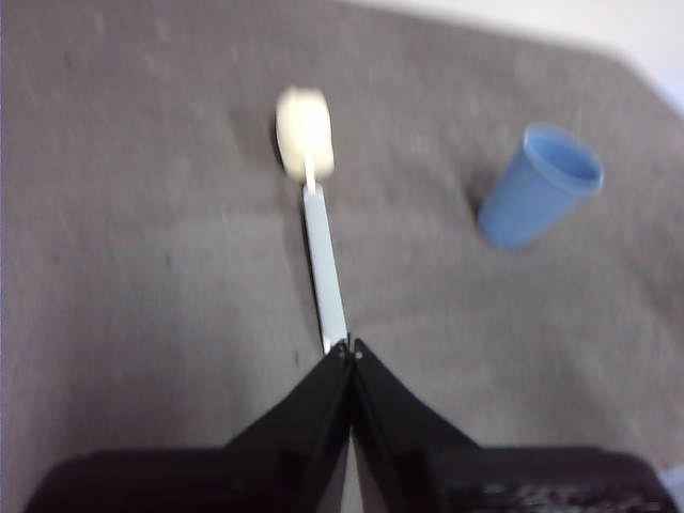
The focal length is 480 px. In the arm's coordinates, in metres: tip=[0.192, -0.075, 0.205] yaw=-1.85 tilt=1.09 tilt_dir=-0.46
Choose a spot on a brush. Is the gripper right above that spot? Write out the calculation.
Brush: pixel (322, 258)
Spot straight below the gripper: below the image
Error right in the image ≈ 0.035 m
Error up in the image ≈ 0.189 m
Image right, in the arm's axes = (cos(yaw), sin(yaw)) = (cos(-1.85), sin(-1.85)) = (-0.276, -0.961)
Image up, in the arm's axes = (-sin(yaw), cos(yaw)) = (0.961, -0.276)
Move = error right × image right + error up × image up = 0.035 × (-0.276, -0.961) + 0.189 × (0.961, -0.276) = (0.172, -0.086) m
Target = tip + move = (0.192, -0.075) + (0.172, -0.086) = (0.364, -0.161) m
Distance to move = √(0.172² + (-0.086)²) = 0.192 m
Lined up (within 0.02 m)? 0.192 ≥ 0.02, so no
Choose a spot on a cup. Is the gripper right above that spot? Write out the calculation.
Cup: pixel (537, 187)
Spot straight below the gripper: below the image
Error right in the image ≈ 0.218 m
Error up in the image ≈ 0.269 m
Image right, in the arm's axes = (cos(yaw), sin(yaw)) = (cos(-1.85), sin(-1.85)) = (-0.276, -0.961)
Image up, in the arm's axes = (-sin(yaw), cos(yaw)) = (0.961, -0.276)
Move = error right × image right + error up × image up = 0.218 × (-0.276, -0.961) + 0.269 × (0.961, -0.276) = (0.198, -0.284) m
Target = tip + move = (0.192, -0.075) + (0.198, -0.284) = (0.390, -0.359) m
Distance to move = √(0.198² + (-0.284)²) = 0.346 m
Lined up (within 0.02 m)? 0.346 ≥ 0.02, so no
